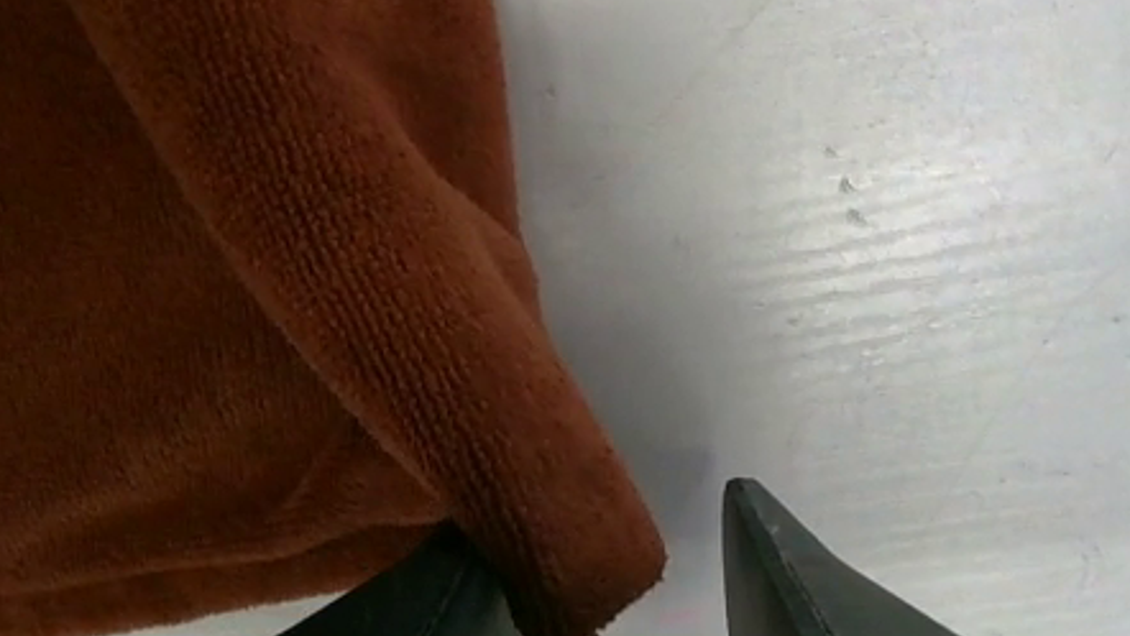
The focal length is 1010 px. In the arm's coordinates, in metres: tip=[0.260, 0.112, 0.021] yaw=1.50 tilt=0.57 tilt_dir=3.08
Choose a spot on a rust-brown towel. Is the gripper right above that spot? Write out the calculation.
Rust-brown towel: pixel (167, 310)
Where the gripper would land: (624, 504)
Gap right in the image ≈ -0.071 m
Gap up in the image ≈ 0.026 m
Image right, in the arm's axes = (cos(yaw), sin(yaw)) = (cos(1.50), sin(1.50)) = (0.071, 0.997)
Image up, in the arm's axes = (-sin(yaw), cos(yaw)) = (-0.997, 0.071)
Move = gap right × image right + gap up × image up = -0.071 × (0.071, 0.997) + 0.026 × (-0.997, 0.071) = (-0.031, -0.069) m
Target = tip + move = (0.260, 0.112) + (-0.031, -0.069) = (0.229, 0.043) m
Distance to move = √((-0.031)² + (-0.069)²) = 0.076 m
Lined up (within 0.02 m)? 0.076 ≥ 0.02, so no
